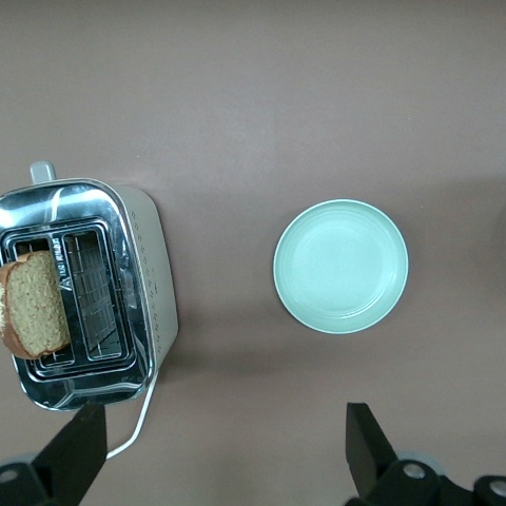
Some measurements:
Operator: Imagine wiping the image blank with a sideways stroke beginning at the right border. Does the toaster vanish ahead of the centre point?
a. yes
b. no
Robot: b.
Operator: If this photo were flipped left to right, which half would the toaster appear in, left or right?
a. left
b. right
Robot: b.
